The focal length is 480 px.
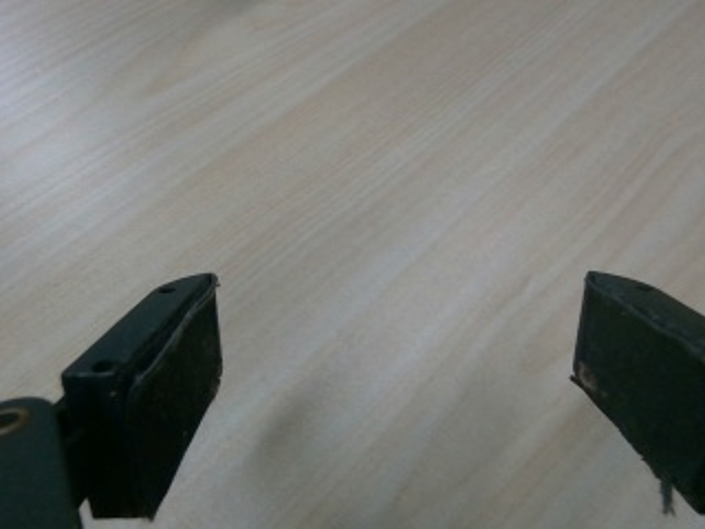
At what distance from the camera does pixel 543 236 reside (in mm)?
147

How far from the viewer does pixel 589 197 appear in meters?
0.153

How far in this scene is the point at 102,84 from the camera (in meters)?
0.201

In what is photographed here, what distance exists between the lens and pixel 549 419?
0.118 m

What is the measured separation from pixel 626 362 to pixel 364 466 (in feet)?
0.214

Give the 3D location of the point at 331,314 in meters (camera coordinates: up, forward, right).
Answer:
(-0.014, 0.138, -0.006)

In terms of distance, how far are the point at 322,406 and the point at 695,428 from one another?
0.269 ft

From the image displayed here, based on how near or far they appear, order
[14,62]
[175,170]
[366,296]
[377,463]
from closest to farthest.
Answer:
1. [377,463]
2. [366,296]
3. [175,170]
4. [14,62]

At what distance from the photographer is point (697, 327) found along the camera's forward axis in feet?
0.232

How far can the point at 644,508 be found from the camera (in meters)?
0.107

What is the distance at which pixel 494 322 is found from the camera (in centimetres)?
13.3

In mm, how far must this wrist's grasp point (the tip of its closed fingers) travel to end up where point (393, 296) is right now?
26

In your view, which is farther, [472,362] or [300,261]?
[300,261]

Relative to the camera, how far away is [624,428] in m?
0.082

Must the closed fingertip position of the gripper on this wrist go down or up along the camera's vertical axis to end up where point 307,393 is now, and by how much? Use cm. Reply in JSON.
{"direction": "down", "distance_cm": 2.6}

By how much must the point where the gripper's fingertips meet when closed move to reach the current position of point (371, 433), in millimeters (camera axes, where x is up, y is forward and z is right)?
(-35, 7, -7)

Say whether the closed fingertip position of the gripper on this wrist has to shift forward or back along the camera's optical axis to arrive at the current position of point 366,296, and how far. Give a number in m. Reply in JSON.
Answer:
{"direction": "forward", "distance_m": 0.027}

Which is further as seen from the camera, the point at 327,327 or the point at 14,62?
the point at 14,62

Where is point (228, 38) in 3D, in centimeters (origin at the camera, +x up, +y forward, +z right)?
(10.0, 21.2, -5.5)

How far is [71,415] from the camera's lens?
6.5 cm

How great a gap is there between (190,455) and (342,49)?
165 millimetres

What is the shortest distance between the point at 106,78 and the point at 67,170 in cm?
5.2

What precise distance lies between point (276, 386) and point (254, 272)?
3.7 cm

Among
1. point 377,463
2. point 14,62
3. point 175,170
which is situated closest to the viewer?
point 377,463

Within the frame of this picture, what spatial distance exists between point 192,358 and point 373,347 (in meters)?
0.058

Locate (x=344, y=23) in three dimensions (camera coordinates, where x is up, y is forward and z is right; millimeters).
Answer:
(107, 212, -3)

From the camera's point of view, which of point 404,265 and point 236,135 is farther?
point 236,135
